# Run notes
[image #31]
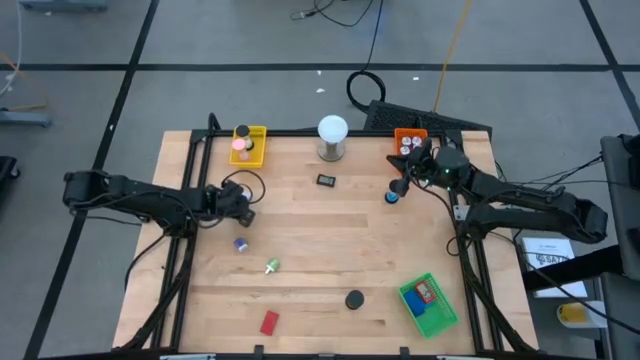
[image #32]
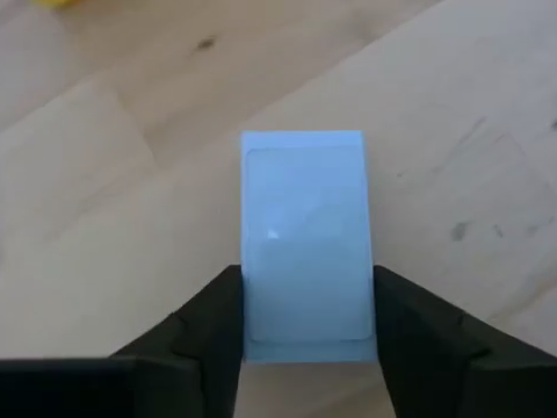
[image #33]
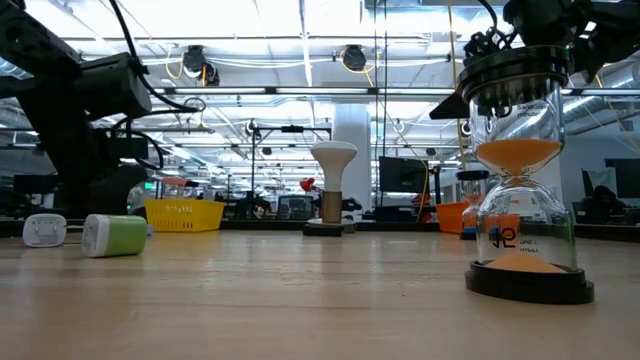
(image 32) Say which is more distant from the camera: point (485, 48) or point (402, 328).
point (485, 48)
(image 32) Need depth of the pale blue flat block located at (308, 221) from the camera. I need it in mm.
approximately 95 mm
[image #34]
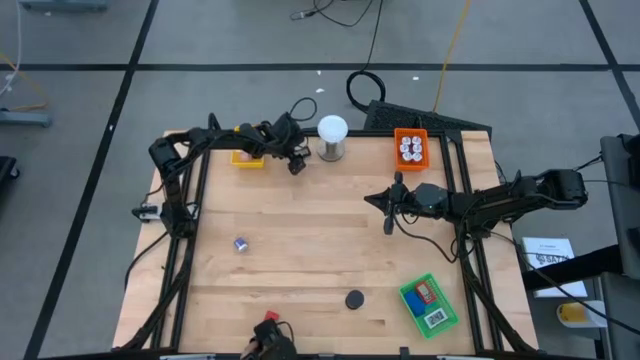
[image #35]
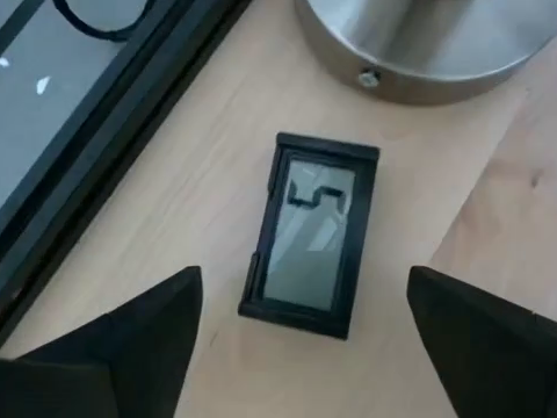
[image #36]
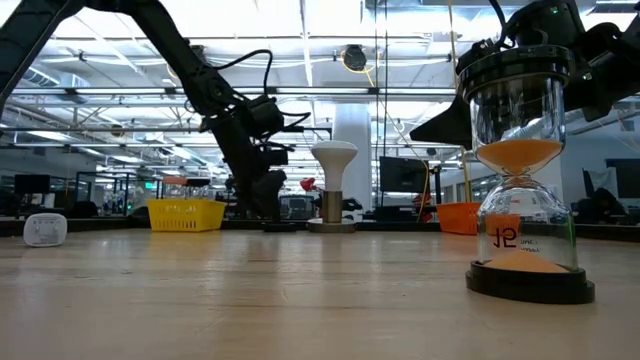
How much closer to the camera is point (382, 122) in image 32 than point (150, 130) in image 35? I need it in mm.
32 mm
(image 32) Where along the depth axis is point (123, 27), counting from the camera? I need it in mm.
approximately 120 mm
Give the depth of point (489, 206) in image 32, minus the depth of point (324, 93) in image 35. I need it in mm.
-38 mm
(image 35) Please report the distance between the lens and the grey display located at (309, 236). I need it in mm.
approximately 127 mm
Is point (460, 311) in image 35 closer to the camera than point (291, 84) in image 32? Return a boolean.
true
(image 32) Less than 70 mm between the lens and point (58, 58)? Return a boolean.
false
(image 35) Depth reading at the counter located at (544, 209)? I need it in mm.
approximately 125 mm
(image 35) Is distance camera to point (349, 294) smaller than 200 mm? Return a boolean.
true
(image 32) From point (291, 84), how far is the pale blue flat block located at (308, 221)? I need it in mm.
approximately 44 mm
